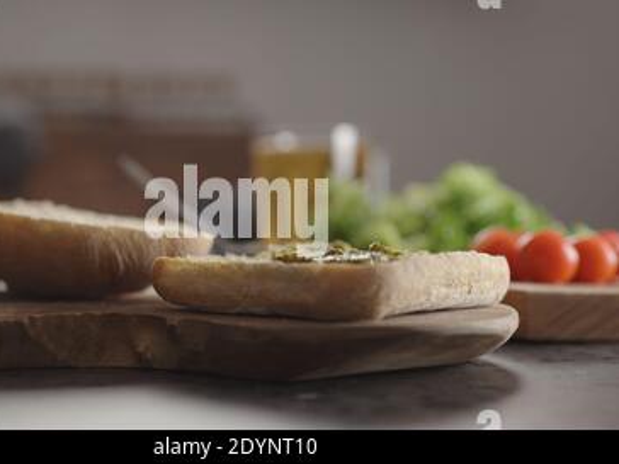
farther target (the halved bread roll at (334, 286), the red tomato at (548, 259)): the red tomato
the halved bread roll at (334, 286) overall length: 5.4 in
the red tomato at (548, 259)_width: 1.1 in
